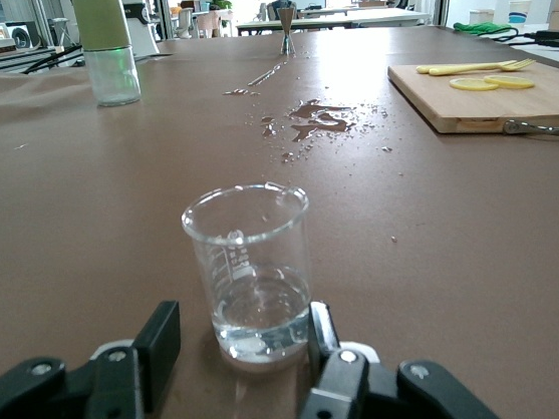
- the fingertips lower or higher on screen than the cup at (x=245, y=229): lower
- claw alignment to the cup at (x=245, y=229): 0.0 in left, 1.5 in up
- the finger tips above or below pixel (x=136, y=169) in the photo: below
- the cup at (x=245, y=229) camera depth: 6.7 in
